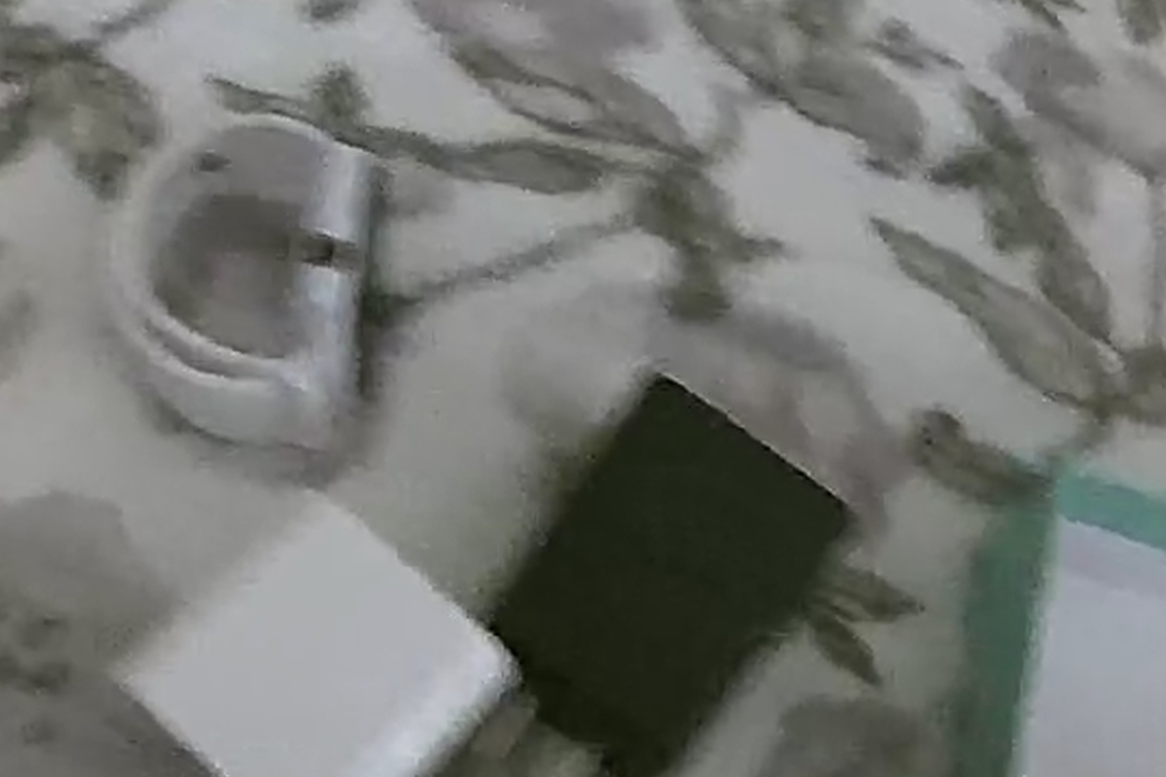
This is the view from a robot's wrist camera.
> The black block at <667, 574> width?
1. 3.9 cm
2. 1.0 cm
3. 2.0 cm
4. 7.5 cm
1
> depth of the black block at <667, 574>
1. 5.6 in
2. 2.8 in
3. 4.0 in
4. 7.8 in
4
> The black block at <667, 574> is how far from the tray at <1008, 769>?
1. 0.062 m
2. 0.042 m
1
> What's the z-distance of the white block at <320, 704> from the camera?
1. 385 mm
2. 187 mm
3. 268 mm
2
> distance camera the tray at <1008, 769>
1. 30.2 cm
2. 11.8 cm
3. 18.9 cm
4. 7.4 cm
3
